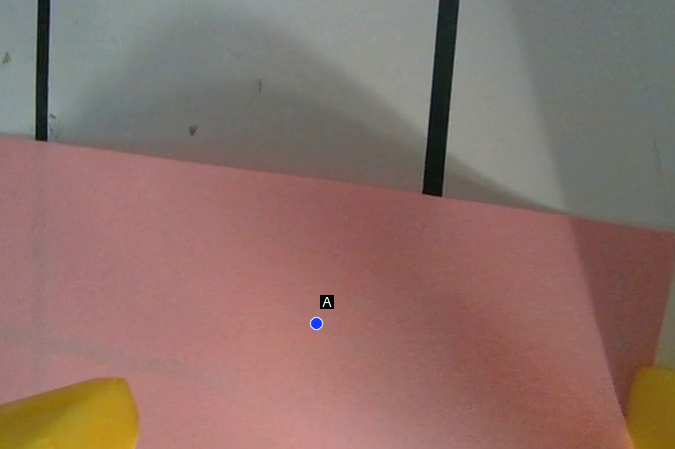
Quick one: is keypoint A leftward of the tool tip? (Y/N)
Y
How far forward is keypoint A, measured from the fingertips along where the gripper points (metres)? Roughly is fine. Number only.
0.02
